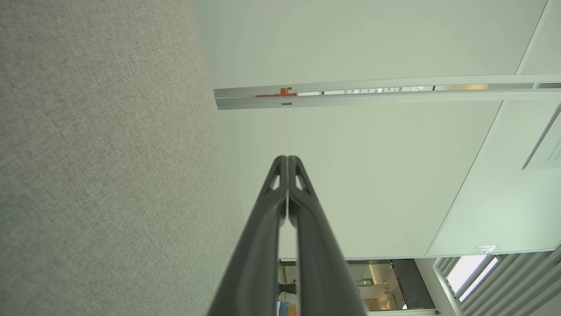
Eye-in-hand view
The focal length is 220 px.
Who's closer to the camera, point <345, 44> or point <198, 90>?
Point <198, 90>.
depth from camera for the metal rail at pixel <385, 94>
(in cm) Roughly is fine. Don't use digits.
Seventy-two centimetres.
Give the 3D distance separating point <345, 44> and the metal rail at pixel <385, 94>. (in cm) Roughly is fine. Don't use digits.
Twenty-two centimetres.
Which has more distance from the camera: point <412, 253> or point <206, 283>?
Point <412, 253>.
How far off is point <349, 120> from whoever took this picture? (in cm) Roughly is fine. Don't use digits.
Seventy-eight centimetres.
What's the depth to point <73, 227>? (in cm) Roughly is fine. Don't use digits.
Thirteen centimetres.
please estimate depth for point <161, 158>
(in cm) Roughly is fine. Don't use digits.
Twenty-three centimetres.
